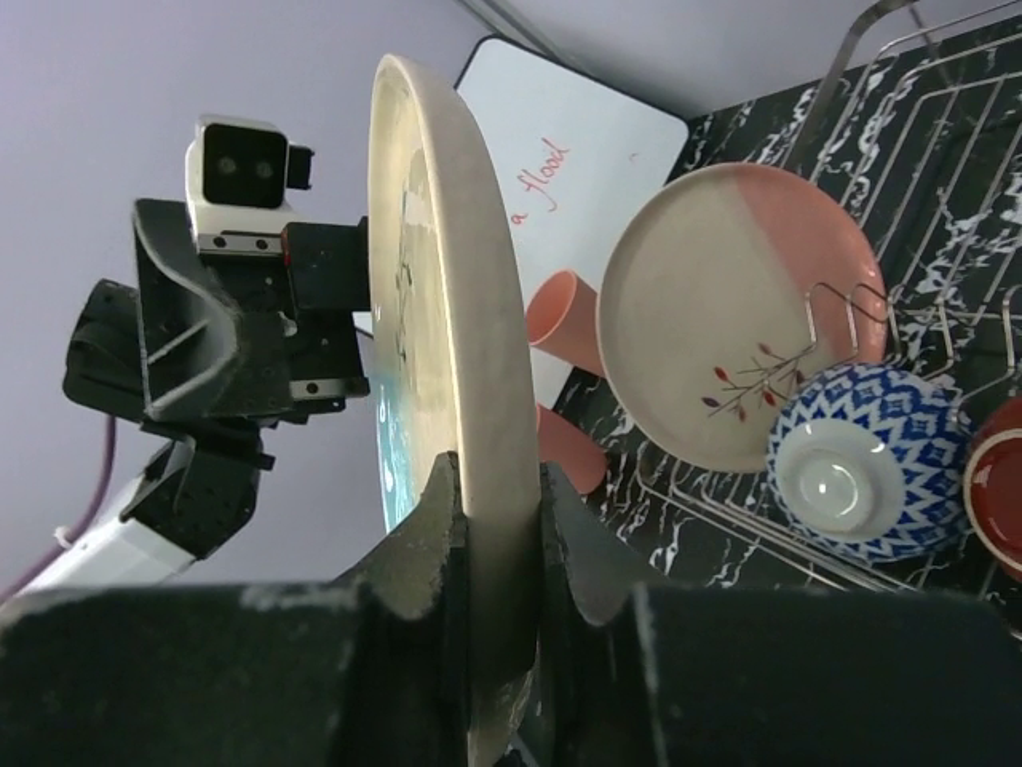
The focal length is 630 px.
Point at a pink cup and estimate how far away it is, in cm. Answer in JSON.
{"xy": [562, 307], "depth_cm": 63.3}
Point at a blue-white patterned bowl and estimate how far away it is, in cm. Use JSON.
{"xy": [867, 446], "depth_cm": 31.4}
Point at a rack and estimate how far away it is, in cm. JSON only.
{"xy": [942, 127], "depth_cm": 49.9}
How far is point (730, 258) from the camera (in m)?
0.426
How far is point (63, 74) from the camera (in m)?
0.622
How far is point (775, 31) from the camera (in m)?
0.615
